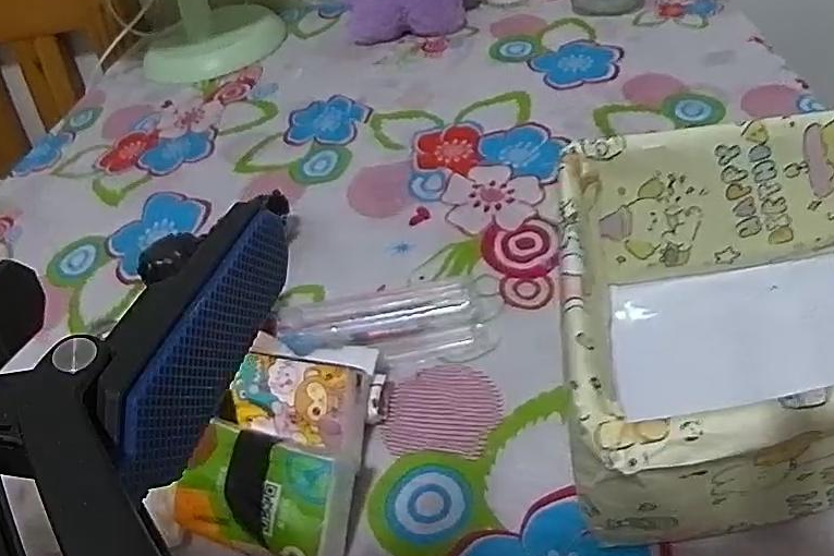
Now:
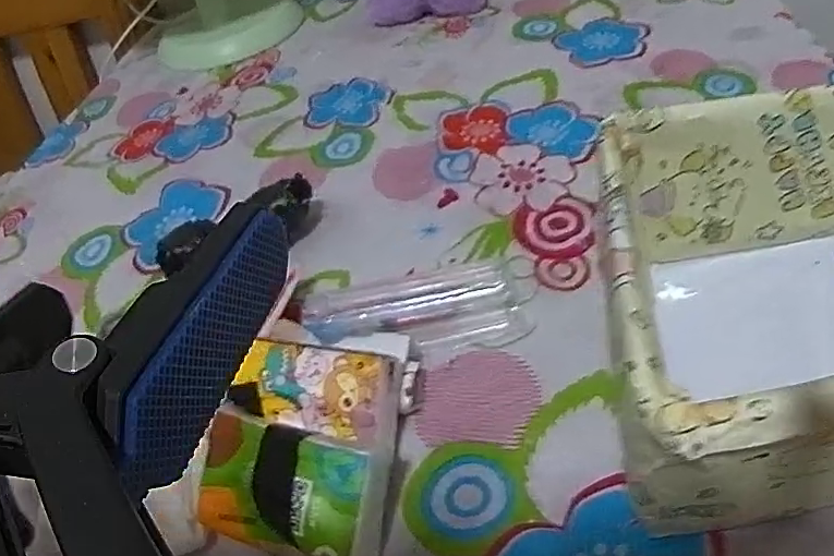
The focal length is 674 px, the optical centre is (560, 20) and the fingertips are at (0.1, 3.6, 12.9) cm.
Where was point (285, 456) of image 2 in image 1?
[256, 461]
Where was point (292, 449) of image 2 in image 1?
[264, 455]
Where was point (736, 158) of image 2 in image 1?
[693, 186]
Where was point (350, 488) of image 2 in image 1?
[316, 493]
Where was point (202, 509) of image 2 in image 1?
[178, 509]
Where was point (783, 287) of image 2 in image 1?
[740, 310]
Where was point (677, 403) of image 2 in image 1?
[614, 422]
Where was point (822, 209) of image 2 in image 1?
[779, 236]
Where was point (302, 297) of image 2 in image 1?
[277, 309]
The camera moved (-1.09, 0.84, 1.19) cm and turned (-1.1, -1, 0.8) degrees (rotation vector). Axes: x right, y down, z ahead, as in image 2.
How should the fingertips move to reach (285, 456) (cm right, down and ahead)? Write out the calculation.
Match in image 1: (256, 461)
Lens distortion: too large to triangulate
Estimated depth: about 19.6 cm
Right of the camera: about -10.2 cm
Down from the camera: about 16.2 cm
From the fingertips = (right, down, depth) - fingertips = (-10.2, 16.2, 19.6) - (0.1, 3.6, 12.9) = (-10.3, 12.6, 6.7) cm
Between the fingers? no
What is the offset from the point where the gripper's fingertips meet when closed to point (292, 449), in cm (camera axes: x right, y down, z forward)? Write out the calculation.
Match in image 1: (264, 455)
Lens distortion: too large to triangulate
Estimated depth: about 19.8 cm
Right of the camera: about -9.9 cm
Down from the camera: about 15.9 cm
From the fingertips = (right, down, depth) - fingertips = (-9.9, 15.9, 19.8) - (0.1, 3.6, 12.9) = (-10.0, 12.3, 6.9) cm
Between the fingers? no
